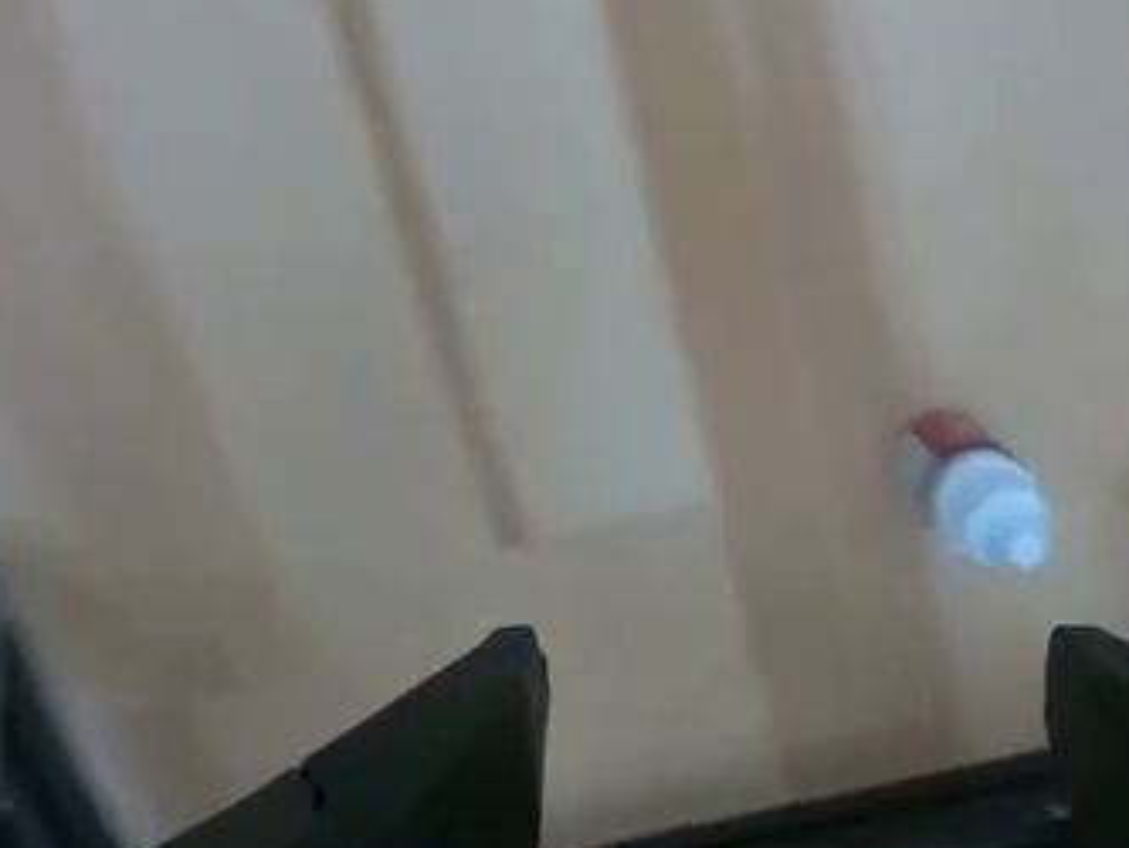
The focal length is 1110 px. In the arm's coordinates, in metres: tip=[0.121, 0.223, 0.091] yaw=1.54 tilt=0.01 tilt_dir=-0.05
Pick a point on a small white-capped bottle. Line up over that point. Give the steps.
Small white-capped bottle: at (974, 490)
Where the gripper would land: (757, 384)
Offset right in the image: about 0.033 m
Offset up in the image: about -0.008 m
Image right, in the arm's axes = (cos(yaw), sin(yaw)) = (cos(1.54), sin(1.54)) = (0.031, 1.000)
Image up, in the arm's axes = (-sin(yaw), cos(yaw)) = (-1.000, 0.031)
Move = offset right * image right + offset up * image up = 0.033 * (0.031, 1.000) + (-0.008) * (-1.000, 0.031) = (0.009, 0.033) m
New position = tip + move = (0.121, 0.223) + (0.009, 0.033) = (0.130, 0.256) m
Length of the move = sqrt(0.009^2 + 0.033^2) = 0.034 m
Lined up already (within 0.02 m)? 0.034 >= 0.02, so no
